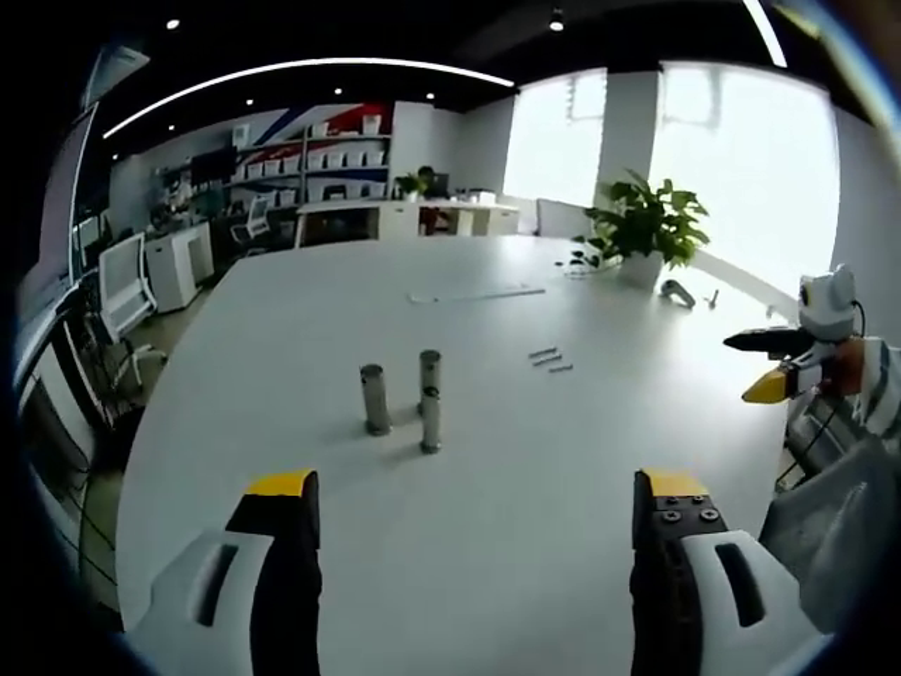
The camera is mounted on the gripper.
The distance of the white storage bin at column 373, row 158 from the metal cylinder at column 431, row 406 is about 500.5 cm.
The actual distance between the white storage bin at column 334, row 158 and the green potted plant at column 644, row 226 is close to 469.5 cm.
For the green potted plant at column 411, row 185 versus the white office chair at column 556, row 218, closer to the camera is the white office chair.
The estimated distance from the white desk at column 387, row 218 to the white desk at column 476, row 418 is 267.0 cm.
